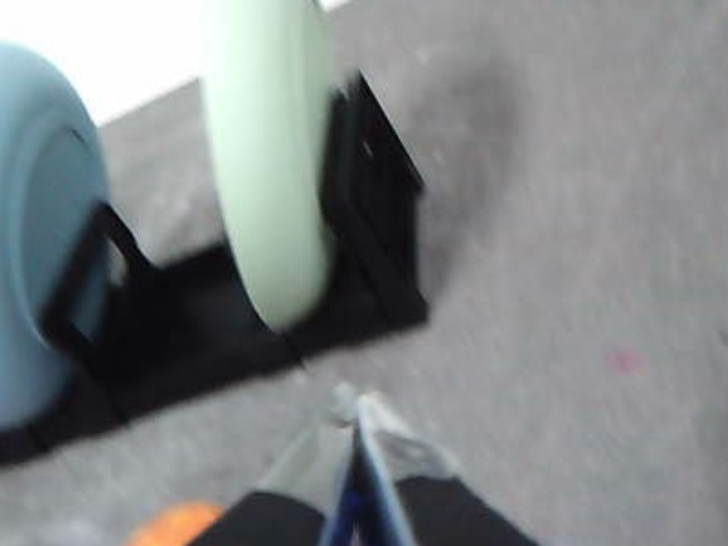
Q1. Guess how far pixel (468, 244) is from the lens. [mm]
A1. about 416 mm

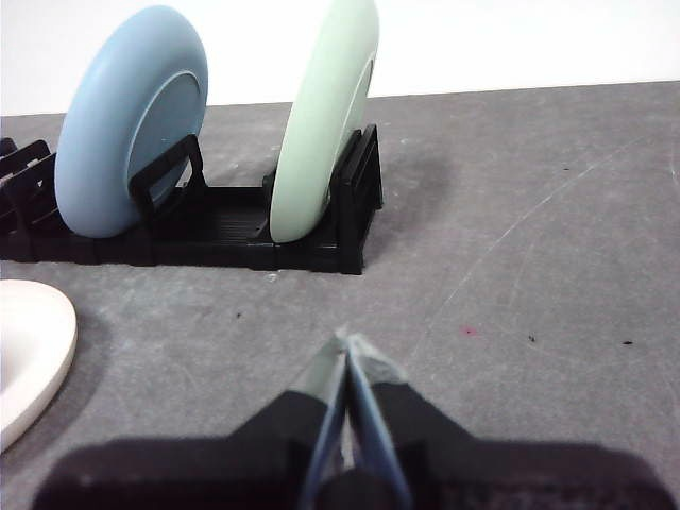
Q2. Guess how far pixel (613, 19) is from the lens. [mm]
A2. about 647 mm

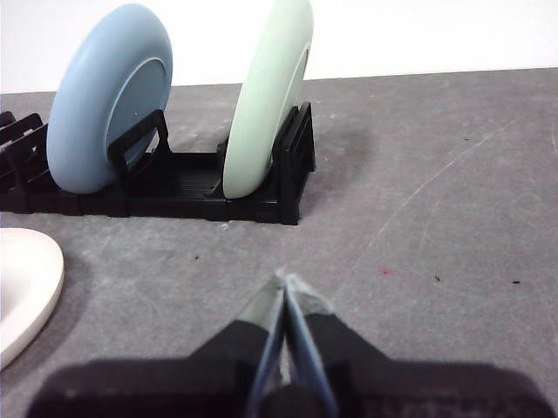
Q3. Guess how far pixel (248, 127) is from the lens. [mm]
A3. about 287 mm

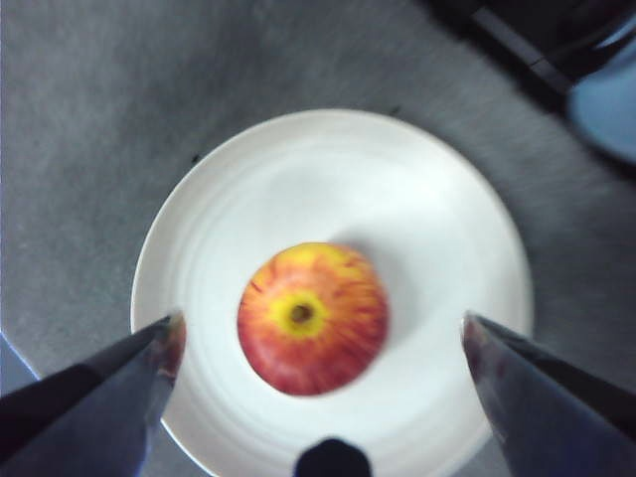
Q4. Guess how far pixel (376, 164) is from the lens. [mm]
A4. about 243 mm

